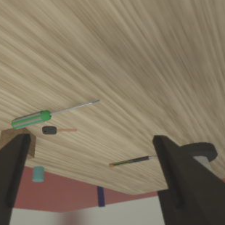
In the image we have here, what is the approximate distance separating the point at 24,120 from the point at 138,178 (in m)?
0.425

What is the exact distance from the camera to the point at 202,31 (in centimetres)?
18.6

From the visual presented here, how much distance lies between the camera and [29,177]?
2576mm

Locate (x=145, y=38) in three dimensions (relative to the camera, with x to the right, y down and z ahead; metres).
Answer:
(0.027, -0.064, 0.182)

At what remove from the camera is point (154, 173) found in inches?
21.62

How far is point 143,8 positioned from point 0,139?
0.243m

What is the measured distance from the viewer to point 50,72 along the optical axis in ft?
0.642

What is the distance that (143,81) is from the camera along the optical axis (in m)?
0.229

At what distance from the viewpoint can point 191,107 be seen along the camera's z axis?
0.287m

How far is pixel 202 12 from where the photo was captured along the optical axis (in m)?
0.171

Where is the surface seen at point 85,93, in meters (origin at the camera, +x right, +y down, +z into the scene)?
(-0.033, -0.022, 0.232)

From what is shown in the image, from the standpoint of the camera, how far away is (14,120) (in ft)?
0.807

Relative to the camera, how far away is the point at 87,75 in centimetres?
20.7

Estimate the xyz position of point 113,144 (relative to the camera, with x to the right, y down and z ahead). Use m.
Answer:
(0.000, 0.059, 0.362)
